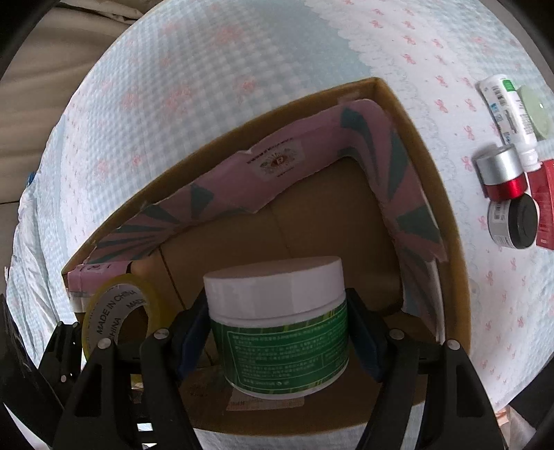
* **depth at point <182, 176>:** 93 mm
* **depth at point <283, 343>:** 70 mm
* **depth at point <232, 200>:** 131 mm
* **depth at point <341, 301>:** 86 mm
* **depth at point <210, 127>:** 179 mm
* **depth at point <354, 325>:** 87 mm
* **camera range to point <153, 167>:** 199 mm
